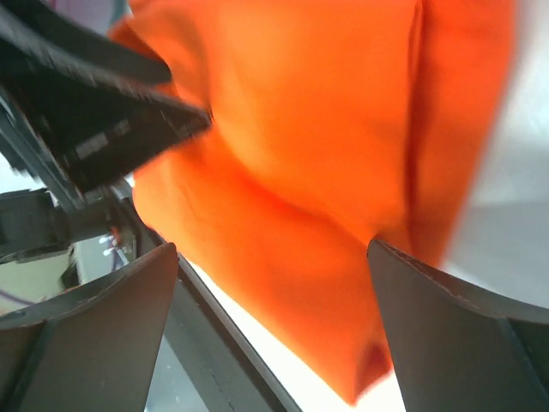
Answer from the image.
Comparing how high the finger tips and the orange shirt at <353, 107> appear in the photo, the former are lower.
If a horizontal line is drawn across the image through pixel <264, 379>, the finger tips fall above it.
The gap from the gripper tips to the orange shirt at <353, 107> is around 70 millimetres.
